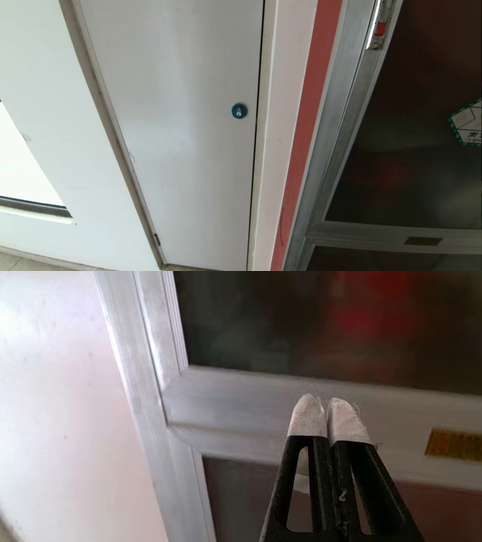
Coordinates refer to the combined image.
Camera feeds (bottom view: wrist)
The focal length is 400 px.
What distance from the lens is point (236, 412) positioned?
39.3 centimetres

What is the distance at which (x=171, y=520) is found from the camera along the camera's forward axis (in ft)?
1.741

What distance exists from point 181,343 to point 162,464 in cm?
16.6

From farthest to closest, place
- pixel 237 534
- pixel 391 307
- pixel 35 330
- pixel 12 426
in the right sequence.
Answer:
pixel 12 426, pixel 35 330, pixel 237 534, pixel 391 307

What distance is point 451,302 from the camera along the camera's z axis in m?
0.279

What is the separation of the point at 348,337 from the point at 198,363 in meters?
0.138

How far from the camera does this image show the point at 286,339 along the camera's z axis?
33.5cm

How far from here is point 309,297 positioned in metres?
0.309

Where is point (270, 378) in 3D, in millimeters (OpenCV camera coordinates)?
(27, -25, 359)

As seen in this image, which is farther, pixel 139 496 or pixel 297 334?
pixel 139 496

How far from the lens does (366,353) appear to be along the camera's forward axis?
0.320 meters

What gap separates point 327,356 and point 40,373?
23.71 inches

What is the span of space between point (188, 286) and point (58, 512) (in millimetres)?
874

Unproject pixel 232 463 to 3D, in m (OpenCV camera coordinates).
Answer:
(-0.009, 0.063, 0.437)

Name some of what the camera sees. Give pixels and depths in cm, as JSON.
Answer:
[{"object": "cabinet", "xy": [156, 387], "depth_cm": 40.7}, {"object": "gold label", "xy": [479, 447], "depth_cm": 33.1}]

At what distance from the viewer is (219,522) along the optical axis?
0.503m

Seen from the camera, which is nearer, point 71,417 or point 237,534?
point 237,534

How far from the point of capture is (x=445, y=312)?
0.929 feet
